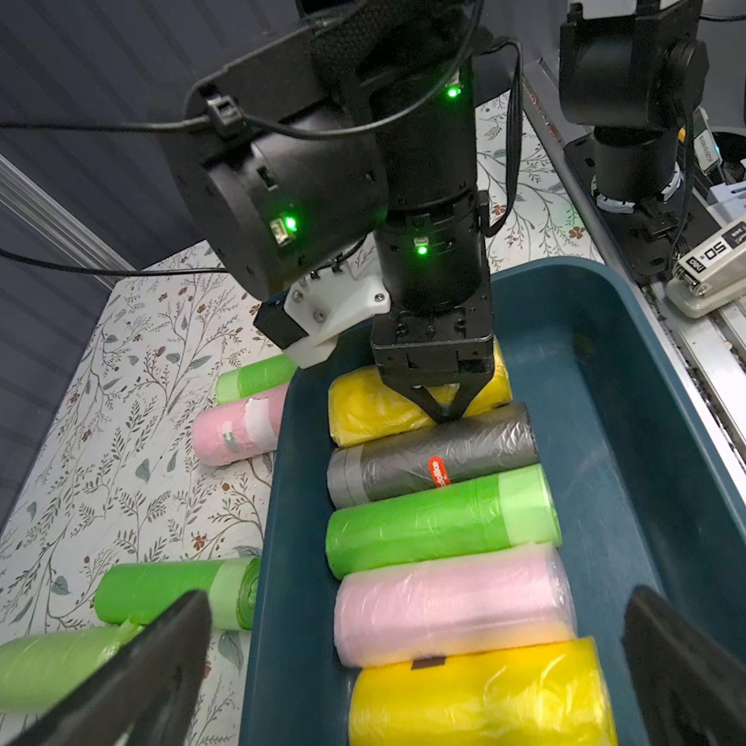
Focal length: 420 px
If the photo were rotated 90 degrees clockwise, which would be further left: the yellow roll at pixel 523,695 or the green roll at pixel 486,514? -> the yellow roll
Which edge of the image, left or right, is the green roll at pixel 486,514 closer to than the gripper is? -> right
